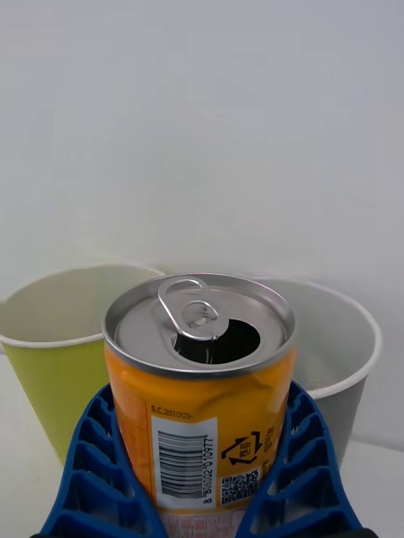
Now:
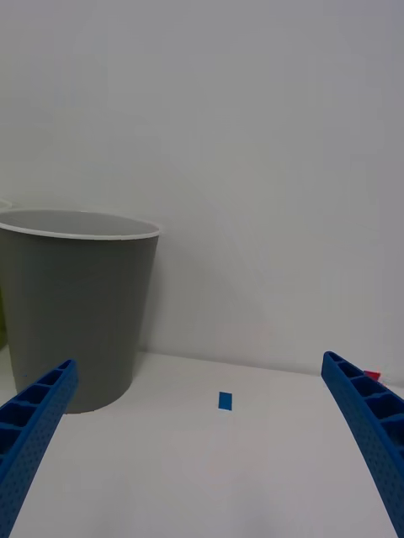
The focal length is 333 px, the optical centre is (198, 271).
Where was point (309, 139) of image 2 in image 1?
out of view
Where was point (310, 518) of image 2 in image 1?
out of view
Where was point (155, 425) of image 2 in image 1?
out of view
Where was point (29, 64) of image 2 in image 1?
[170, 110]
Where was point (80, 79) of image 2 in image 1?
[233, 115]
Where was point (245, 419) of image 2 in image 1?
out of view
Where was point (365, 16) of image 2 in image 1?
out of view
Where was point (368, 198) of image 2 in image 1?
out of view
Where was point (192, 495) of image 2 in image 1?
out of view
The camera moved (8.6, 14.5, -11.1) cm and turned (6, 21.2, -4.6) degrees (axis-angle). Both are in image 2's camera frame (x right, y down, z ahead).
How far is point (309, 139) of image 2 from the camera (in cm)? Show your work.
In image 1: out of view, so can't triangulate
Estimated depth ≈ 47.1 cm
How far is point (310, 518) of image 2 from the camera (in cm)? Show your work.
In image 1: out of view, so can't triangulate
Estimated depth ≈ 31.6 cm
